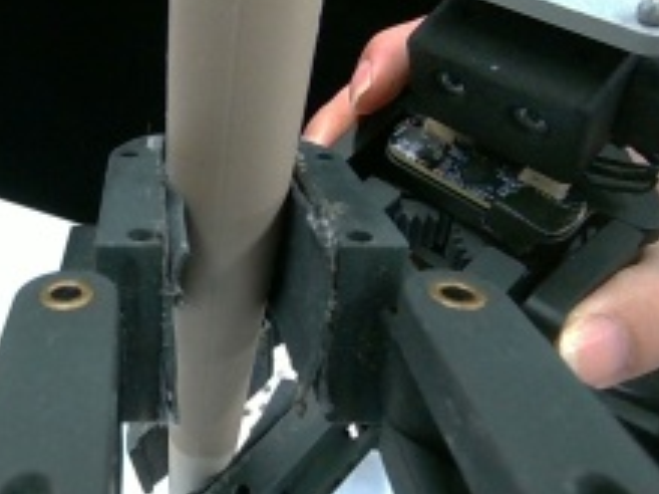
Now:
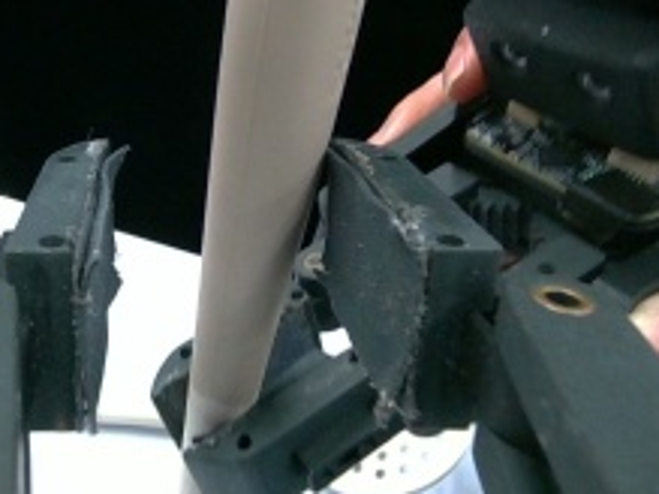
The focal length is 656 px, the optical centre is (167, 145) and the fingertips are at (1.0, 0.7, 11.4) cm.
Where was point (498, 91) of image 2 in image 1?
[414, 108]
